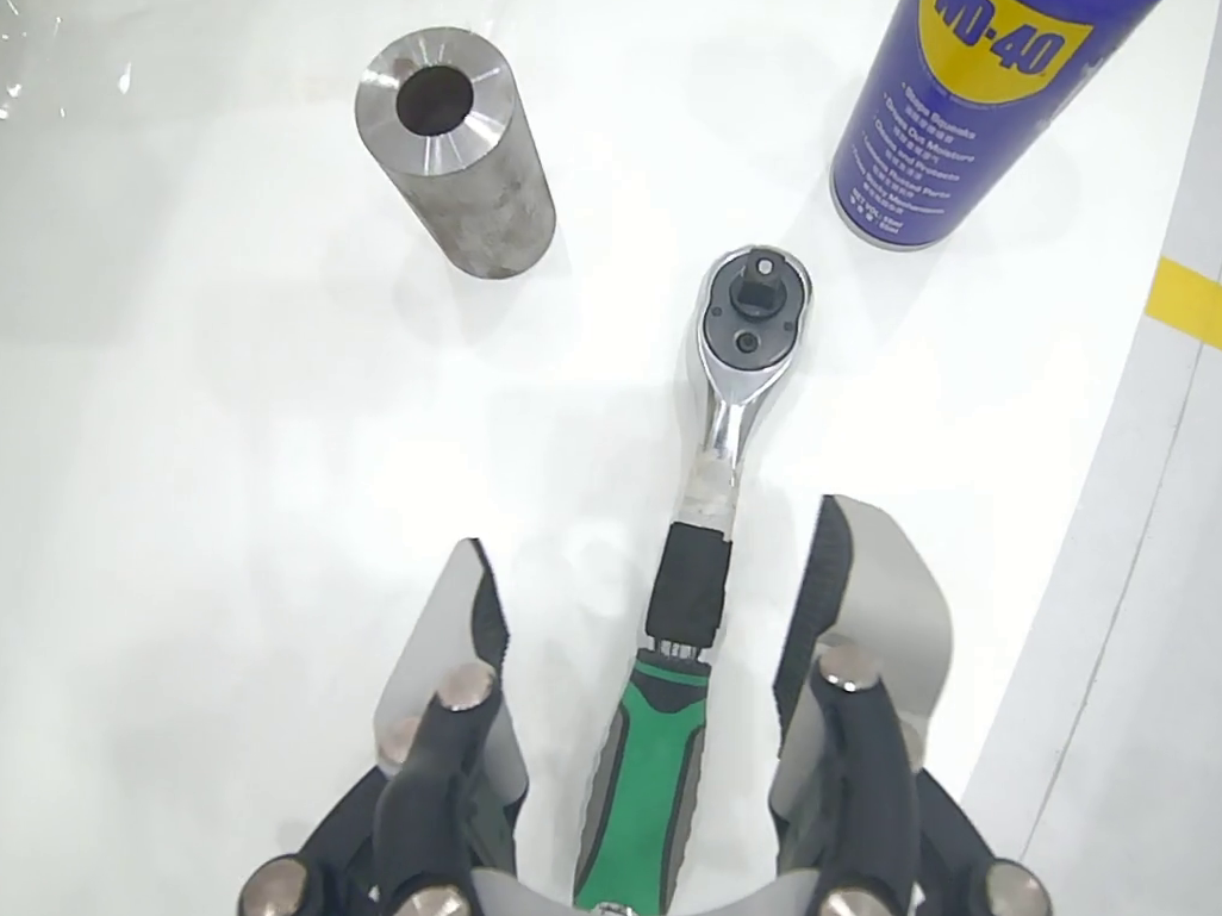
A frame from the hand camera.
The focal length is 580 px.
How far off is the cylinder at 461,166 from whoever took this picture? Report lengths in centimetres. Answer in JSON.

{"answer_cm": 12.8}

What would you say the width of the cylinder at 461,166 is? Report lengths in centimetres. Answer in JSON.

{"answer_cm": 3.6}

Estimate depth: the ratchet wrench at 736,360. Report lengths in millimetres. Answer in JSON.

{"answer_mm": 158}

